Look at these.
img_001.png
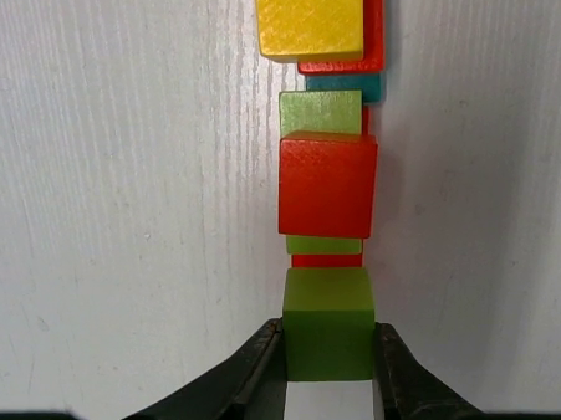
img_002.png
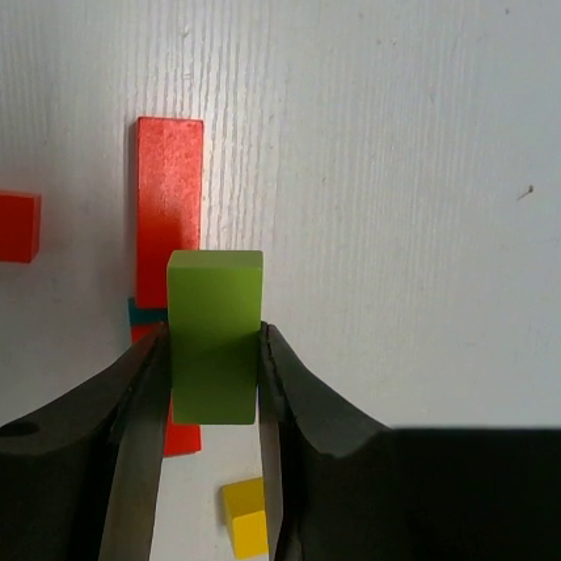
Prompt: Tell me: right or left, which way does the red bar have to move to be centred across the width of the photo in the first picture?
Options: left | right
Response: left

